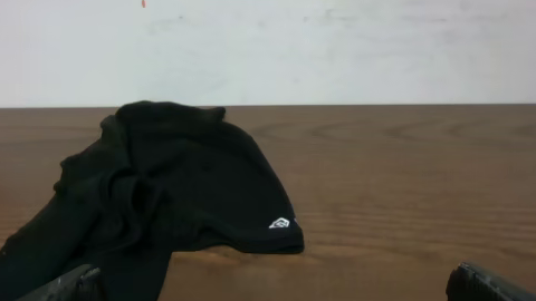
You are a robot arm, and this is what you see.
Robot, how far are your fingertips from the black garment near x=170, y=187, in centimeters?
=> 31.4 centimeters
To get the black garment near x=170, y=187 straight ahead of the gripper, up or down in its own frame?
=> down
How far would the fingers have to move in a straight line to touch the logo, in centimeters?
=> 25.8 centimeters
